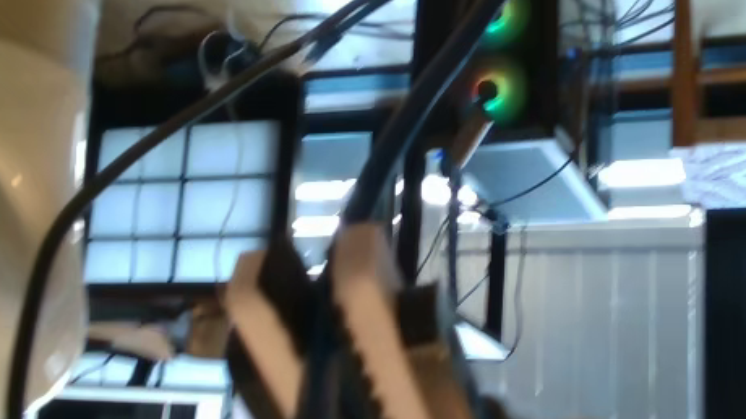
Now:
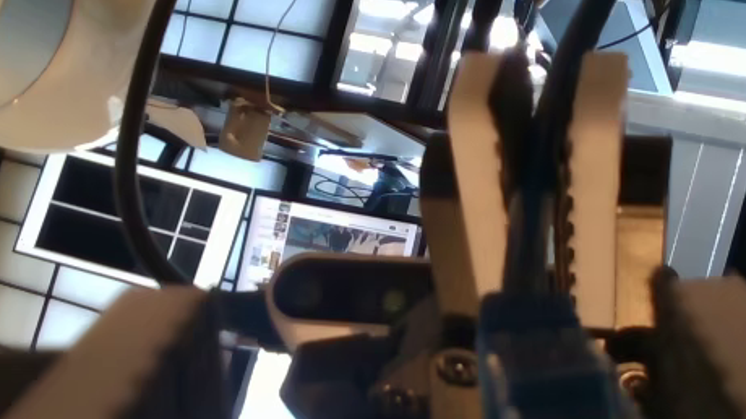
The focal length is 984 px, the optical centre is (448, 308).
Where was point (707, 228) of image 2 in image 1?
[677, 332]
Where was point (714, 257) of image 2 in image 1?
[691, 353]
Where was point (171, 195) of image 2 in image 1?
[146, 414]
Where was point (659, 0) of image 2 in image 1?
[575, 136]
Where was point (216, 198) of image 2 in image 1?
[192, 407]
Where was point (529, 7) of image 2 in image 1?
[452, 168]
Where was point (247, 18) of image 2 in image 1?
[192, 231]
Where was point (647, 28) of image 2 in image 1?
[569, 163]
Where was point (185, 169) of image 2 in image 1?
[157, 385]
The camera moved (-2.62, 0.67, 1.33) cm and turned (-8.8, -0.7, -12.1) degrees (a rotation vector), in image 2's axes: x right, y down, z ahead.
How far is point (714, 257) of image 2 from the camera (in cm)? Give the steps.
In image 1: (691, 353)
Lens distortion: small
With the camera's turn undone = (691, 353) rotated by (8.8, 0.7, 12.1) degrees = (705, 254)
Disparity in x = 705 - 714 = -9 px, too small to triangulate
Estimated depth ≈ 280.0 cm
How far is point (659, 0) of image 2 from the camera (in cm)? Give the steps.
In image 1: (575, 136)
Lens distortion: small
With the camera's turn undone = (575, 136) rotated by (8.8, 0.7, 12.1) degrees = (643, 9)
Disparity in x = 643 - 659 = -16 px
Pixels from centre = 643 - 448 = 195 px
Depth = (focal length × move right - pixels from centre × move ahead) / disparity = (984 × (-2.62) - 195 × 1.33) / (-16) = (-2578.08 - 259.35) / (-16) = -2837.43 / (-16) = 177.3 cm
